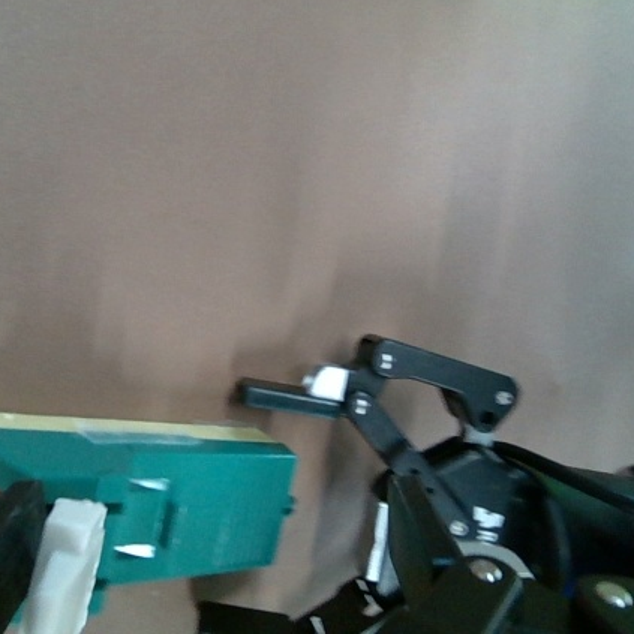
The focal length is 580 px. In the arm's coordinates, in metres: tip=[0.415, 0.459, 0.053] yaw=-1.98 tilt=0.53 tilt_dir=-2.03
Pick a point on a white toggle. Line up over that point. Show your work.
White toggle: at (72, 561)
Spot straight below the gripper: (176, 448)
Gap right in the image ≈ -0.043 m
Gap up in the image ≈ 0.000 m
Image right, in the arm's axes = (cos(yaw), sin(yaw)) = (cos(-1.98), sin(-1.98)) = (-0.398, -0.917)
Image up, in the arm's axes = (-sin(yaw), cos(yaw)) = (0.917, -0.398)
Move = gap right × image right + gap up × image up = -0.043 × (-0.398, -0.917) + 0.000 × (0.917, -0.398) = (0.017, 0.039) m
New position = tip + move = (0.415, 0.459) + (0.017, 0.039) = (0.432, 0.498) m
Length of the move = √(0.017² + 0.039²) = 0.043 m
Lined up before moving (within 0.02 m)? 0.043 ≥ 0.02, so no
